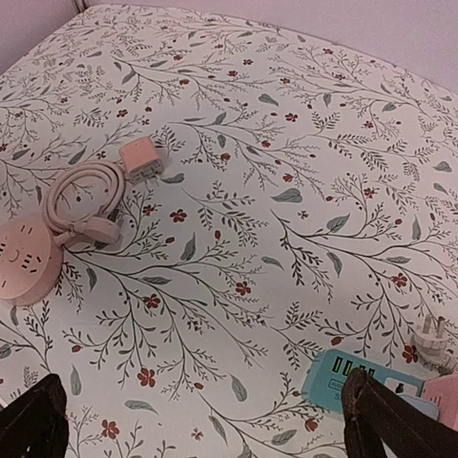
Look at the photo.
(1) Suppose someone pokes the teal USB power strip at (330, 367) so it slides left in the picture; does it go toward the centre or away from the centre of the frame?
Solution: toward the centre
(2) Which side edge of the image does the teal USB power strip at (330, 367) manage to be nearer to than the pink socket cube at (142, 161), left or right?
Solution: right
